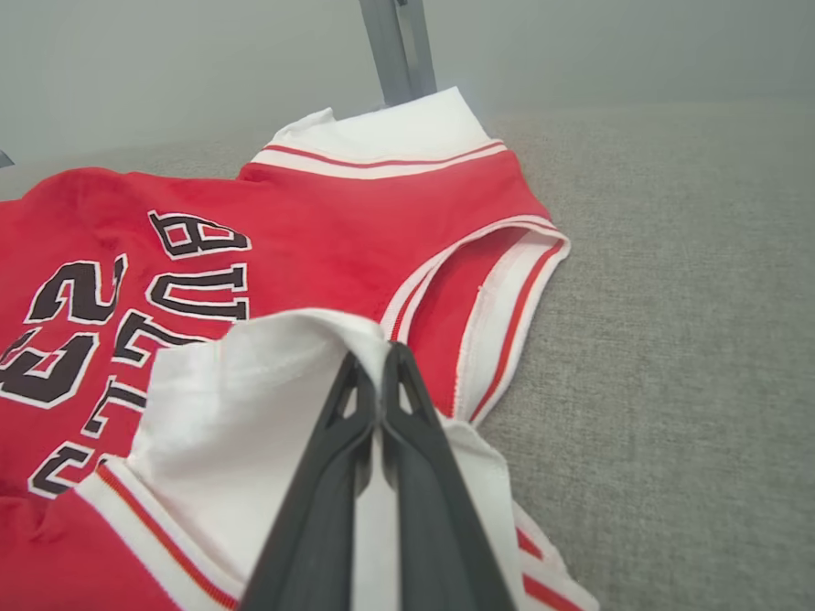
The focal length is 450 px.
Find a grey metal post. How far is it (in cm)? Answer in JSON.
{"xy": [395, 25], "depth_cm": 52.7}
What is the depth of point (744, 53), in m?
0.423
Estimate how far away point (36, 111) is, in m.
0.844
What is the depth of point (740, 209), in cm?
18.3
